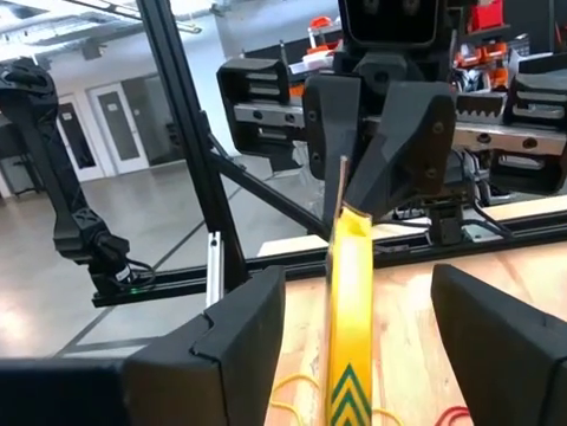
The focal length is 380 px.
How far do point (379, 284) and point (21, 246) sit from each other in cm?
504.0

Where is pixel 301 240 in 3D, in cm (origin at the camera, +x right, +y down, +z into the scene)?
(3.9, 5.7, 78.1)

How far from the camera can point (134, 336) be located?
88.71 inches

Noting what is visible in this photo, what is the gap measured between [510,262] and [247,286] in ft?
1.846

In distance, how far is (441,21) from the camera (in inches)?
6.78

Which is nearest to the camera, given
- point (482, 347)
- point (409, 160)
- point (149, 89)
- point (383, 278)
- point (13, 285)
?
point (482, 347)

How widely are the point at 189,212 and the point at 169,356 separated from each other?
393.5 centimetres

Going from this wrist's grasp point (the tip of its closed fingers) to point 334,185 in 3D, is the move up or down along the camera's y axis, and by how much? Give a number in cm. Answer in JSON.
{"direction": "up", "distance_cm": 3.1}

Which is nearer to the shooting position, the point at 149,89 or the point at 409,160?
the point at 409,160

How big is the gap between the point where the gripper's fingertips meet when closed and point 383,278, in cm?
50.1

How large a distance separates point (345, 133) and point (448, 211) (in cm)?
46.5

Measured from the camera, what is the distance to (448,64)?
0.189 m

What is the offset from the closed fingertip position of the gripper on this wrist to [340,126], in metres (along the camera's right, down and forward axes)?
(0.005, -0.059, 0.068)

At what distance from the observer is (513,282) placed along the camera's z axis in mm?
486

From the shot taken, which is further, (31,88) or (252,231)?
(252,231)

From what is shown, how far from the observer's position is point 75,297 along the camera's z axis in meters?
2.987

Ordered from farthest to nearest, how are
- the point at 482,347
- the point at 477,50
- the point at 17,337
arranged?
the point at 17,337
the point at 477,50
the point at 482,347

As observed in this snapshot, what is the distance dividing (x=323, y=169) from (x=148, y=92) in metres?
5.558

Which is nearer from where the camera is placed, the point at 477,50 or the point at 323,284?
the point at 323,284

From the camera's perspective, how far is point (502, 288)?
0.479 m

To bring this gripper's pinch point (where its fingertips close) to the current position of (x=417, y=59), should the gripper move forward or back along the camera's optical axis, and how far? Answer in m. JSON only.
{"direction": "forward", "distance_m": 0.080}

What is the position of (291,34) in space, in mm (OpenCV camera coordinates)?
(99, -2096, 4516)

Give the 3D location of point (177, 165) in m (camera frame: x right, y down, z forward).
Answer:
(-1.511, -0.692, 5.708)

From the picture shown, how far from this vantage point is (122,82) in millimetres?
5159

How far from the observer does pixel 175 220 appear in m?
3.737

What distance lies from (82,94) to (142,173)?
1.220 m

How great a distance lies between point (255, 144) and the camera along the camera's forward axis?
0.237 m
